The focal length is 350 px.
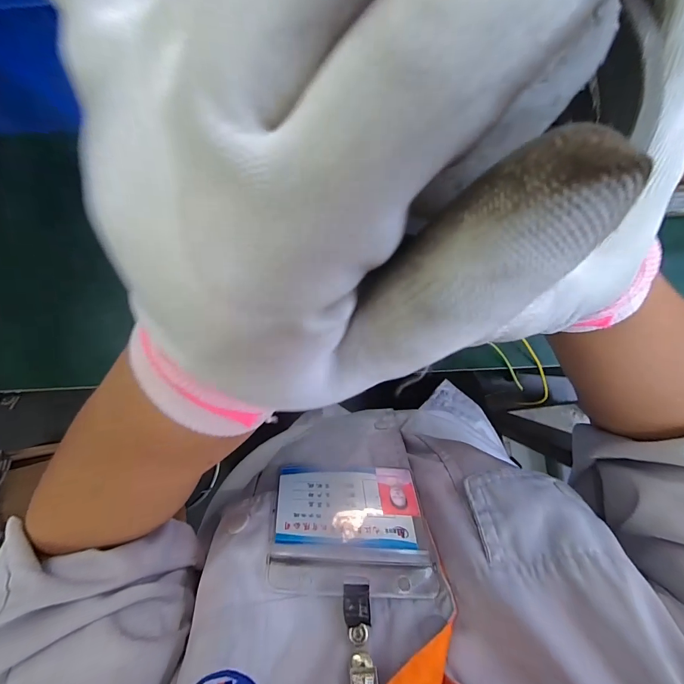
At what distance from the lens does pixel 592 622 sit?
16.5 centimetres

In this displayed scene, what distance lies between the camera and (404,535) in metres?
0.219

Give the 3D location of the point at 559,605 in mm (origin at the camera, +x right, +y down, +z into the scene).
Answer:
(107, 130, 173)

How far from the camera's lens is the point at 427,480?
0.247 metres

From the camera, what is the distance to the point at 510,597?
0.177 meters

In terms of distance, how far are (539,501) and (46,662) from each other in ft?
0.838

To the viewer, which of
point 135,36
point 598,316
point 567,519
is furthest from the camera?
point 567,519

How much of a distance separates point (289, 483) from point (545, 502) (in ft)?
0.508

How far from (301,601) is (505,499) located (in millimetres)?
129

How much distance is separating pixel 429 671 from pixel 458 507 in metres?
0.083

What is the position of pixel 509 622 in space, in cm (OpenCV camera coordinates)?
(8.1, 13.6, 17.1)

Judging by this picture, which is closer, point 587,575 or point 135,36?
point 135,36

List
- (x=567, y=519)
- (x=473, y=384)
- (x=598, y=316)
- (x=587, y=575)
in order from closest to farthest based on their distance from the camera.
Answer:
(x=598, y=316), (x=587, y=575), (x=567, y=519), (x=473, y=384)

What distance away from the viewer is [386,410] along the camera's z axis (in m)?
0.379

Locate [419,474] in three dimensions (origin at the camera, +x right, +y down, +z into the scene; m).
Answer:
(0.056, 0.095, 0.254)

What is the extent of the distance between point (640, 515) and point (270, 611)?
0.212 meters

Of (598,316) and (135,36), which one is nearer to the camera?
(135,36)

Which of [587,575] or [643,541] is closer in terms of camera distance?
[587,575]

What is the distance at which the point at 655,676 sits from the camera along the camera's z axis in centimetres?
14.5

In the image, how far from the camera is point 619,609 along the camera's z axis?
161 mm

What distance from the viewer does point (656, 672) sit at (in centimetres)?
14.5

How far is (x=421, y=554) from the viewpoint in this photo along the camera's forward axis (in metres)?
0.211

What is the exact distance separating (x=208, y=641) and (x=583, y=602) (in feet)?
0.592
